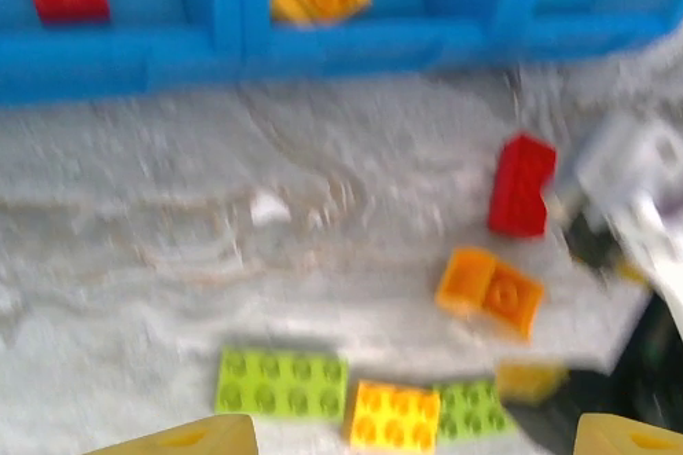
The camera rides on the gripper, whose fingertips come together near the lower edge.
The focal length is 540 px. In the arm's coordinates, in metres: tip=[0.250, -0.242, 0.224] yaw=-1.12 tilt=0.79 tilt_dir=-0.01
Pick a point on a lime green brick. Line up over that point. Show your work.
Lime green brick: pixel (278, 384)
Where the gripper would land: (257, 400)
Gap right in the picture ≈ 0.009 m
Gap up in the picture ≈ 0.008 m
Picture right, in the arm's axes = (cos(yaw), sin(yaw)) = (cos(-1.12), sin(-1.12)) = (0.436, -0.900)
Picture up, in the arm's axes = (-sin(yaw), cos(yaw)) = (0.900, 0.436)
Move = gap right · picture right + gap up · picture up = 0.009 · (0.436, -0.900) + 0.008 · (0.900, 0.436) = (0.011, -0.005) m
New position = tip + move = (0.250, -0.242) + (0.011, -0.005) = (0.261, -0.247) m
Length of the move = √(0.011² + (-0.005)²) = 0.012 m
Lined up already (within 0.02 m)? 0.012 < 0.02, so yes
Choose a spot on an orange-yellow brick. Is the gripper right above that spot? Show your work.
Orange-yellow brick: pixel (393, 418)
Where the gripper would land: (257, 400)
Gap right in the picture ≈ 0.072 m
Gap up in the picture ≈ -0.010 m
Picture right, in the arm's axes = (cos(yaw), sin(yaw)) = (cos(-1.12), sin(-1.12)) = (0.436, -0.900)
Picture up, in the arm's axes = (-sin(yaw), cos(yaw)) = (0.900, 0.436)
Move = gap right · picture right + gap up · picture up = 0.072 · (0.436, -0.900) + (-0.010) · (0.900, 0.436) = (0.022, -0.069) m
New position = tip + move = (0.250, -0.242) + (0.022, -0.069) = (0.272, -0.311) m
Length of the move = √(0.022² + (-0.069)²) = 0.072 m
Lined up (within 0.02 m)? 0.072 ≥ 0.02, so no
